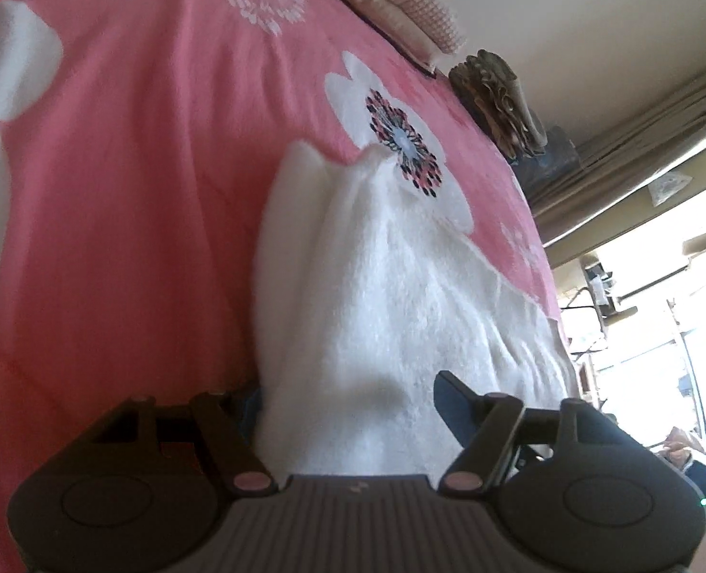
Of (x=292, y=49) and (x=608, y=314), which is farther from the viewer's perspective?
(x=608, y=314)

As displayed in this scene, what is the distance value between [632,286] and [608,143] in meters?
1.119

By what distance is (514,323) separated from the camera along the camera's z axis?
329 mm

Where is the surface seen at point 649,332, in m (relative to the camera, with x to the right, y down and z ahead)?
(2.547, 0.382, 2.271)

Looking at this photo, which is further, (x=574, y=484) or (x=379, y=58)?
(x=379, y=58)

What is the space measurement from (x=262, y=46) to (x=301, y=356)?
0.265 m

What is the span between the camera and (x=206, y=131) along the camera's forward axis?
0.167m

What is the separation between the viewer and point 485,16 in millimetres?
1209

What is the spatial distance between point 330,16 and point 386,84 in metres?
0.144

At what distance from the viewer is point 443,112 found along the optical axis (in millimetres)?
599

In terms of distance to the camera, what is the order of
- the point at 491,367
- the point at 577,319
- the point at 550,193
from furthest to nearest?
the point at 577,319
the point at 550,193
the point at 491,367

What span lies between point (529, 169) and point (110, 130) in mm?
1902

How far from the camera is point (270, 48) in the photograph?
25.2 centimetres

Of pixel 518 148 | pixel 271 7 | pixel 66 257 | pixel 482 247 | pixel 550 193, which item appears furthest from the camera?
pixel 550 193

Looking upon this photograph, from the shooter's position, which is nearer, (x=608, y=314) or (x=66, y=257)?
(x=66, y=257)

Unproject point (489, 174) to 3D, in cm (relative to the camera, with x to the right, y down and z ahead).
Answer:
(25.0, -20.7, 60.2)

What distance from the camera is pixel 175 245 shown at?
0.440ft

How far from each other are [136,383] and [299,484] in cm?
7.9

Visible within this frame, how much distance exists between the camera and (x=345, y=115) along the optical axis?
29.3cm

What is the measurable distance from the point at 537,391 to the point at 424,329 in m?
0.189

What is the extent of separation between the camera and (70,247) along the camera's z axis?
0.333ft

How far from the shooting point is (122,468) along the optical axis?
0.055 meters

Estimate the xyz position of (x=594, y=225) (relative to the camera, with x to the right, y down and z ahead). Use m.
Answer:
(1.421, -0.368, 1.737)
